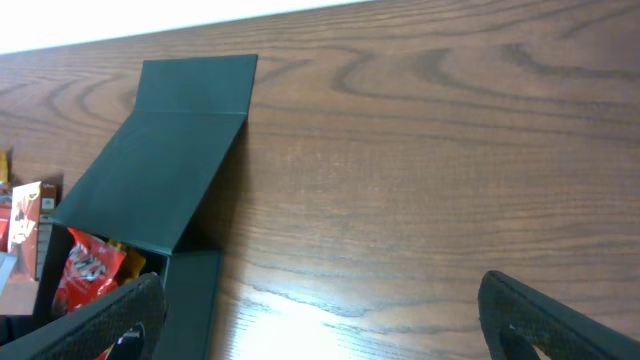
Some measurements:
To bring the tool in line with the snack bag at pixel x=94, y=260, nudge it left.
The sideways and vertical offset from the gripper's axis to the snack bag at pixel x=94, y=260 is 0.25 meters left and 0.17 meters down.
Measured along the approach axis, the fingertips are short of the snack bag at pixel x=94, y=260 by 0.22 meters.
